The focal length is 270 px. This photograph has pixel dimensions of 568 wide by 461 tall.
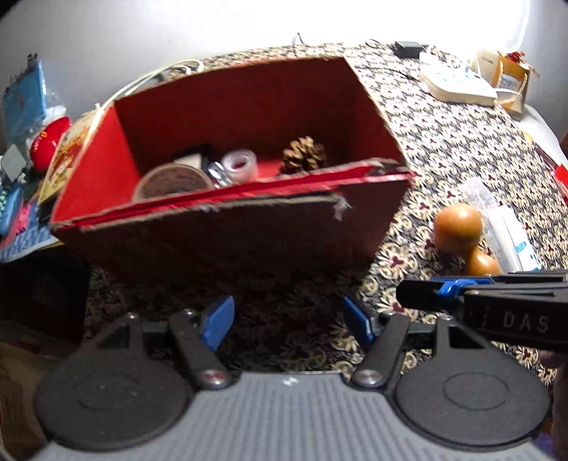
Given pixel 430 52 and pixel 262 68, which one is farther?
pixel 430 52

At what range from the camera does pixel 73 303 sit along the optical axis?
0.251 meters

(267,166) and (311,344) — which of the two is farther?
(267,166)

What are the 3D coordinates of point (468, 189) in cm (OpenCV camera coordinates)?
(20.4, -5.4, 25.4)

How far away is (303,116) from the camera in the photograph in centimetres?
31.4

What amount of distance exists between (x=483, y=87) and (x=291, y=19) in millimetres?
458

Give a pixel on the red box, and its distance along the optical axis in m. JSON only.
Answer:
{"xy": [249, 234], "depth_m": 0.185}

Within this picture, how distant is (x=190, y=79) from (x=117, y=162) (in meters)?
0.135

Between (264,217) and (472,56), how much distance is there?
2.434 feet

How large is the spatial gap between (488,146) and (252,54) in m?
0.543

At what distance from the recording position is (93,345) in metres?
0.062

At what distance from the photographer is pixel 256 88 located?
10.78 inches

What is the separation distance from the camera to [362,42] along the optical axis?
525 millimetres

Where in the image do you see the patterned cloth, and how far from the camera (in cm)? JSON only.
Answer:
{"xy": [444, 142], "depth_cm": 34.2}

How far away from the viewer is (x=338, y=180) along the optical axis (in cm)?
15.9

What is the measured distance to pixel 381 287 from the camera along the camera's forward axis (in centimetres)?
25.0

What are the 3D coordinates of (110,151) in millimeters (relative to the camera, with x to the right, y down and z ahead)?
(-216, -101, 249)

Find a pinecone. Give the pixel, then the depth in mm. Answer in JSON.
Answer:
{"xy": [304, 155], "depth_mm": 288}

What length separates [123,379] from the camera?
5.0 centimetres

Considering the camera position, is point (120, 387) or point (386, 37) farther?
point (386, 37)
